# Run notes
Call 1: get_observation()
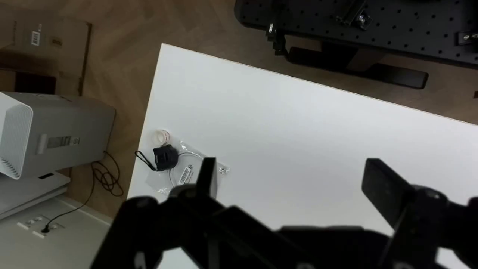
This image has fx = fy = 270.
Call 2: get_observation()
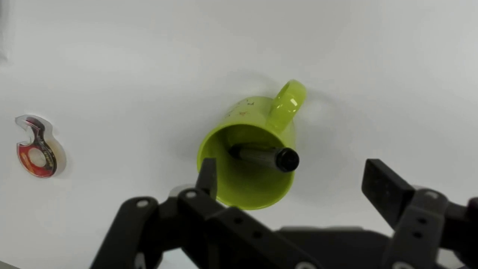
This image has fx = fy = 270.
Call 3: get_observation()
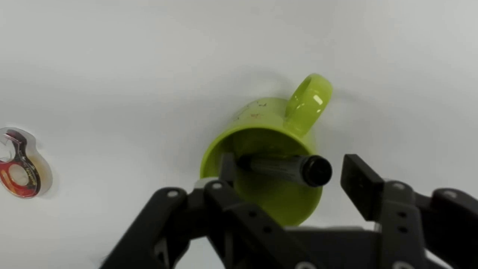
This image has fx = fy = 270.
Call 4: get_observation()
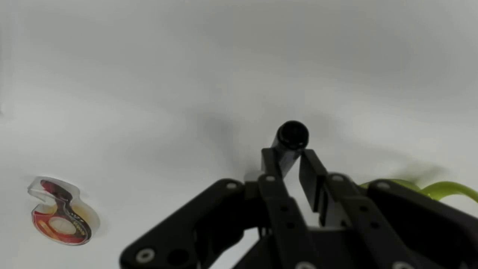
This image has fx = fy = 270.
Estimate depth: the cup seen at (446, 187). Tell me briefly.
Close to 21.4 cm.
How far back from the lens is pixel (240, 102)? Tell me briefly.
21.7 cm, roughly.
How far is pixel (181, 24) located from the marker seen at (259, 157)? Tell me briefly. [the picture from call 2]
They're about 16.9 cm apart.
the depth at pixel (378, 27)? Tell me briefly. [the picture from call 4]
Around 17.8 cm.
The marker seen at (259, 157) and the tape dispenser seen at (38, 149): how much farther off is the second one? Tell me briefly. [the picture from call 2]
14.7 cm, approximately.
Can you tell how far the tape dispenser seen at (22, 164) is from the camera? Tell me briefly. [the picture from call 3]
Roughly 34.9 cm.
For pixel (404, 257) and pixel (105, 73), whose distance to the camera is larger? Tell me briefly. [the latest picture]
I think pixel (105, 73).
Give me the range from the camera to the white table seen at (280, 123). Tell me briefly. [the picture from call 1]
Somewhere near 65.8 cm.
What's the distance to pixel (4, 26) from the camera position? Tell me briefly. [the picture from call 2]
I'd say 34.1 cm.
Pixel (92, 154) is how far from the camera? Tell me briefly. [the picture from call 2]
Approximately 39.0 cm.
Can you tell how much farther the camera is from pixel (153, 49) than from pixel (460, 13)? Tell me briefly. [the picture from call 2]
6.7 cm, approximately.
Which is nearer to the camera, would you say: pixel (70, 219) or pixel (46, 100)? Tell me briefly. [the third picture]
Pixel (46, 100) is in front.
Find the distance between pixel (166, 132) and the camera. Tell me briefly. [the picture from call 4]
The depth is 24.0 cm.
